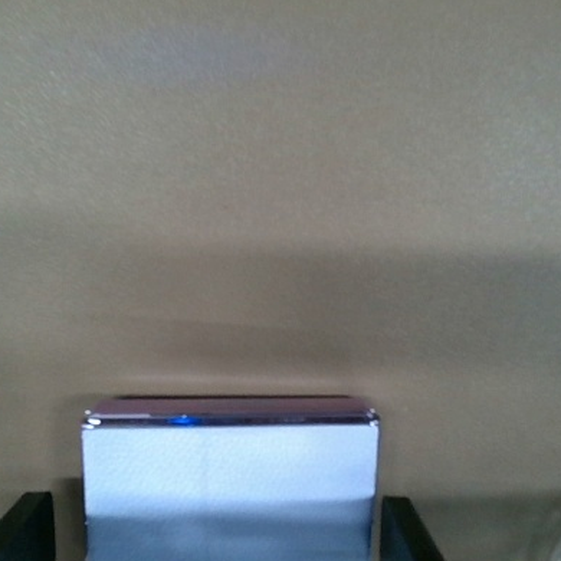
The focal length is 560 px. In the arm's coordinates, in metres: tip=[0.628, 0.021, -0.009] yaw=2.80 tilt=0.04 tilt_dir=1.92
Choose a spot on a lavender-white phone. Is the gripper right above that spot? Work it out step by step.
Lavender-white phone: pixel (227, 515)
Spot straight below the gripper: (223, 509)
Gap right in the picture ≈ 0.002 m
Gap up in the picture ≈ 0.008 m
Picture right, in the arm's axes = (cos(yaw), sin(yaw)) = (cos(2.80), sin(2.80)) = (-0.942, 0.335)
Picture up, in the arm's axes = (-sin(yaw), cos(yaw)) = (-0.335, -0.942)
Move = gap right × picture right + gap up × picture up = 0.002 × (-0.942, 0.335) + 0.008 × (-0.335, -0.942) = (-0.005, -0.007) m
Target = tip + move = (0.628, 0.021) + (-0.005, -0.007) = (0.623, 0.014) m
Length of the move = √((-0.005)² + (-0.007)²) = 0.009 m
Lined up (within 0.02 m)? 0.009 < 0.02, so yes
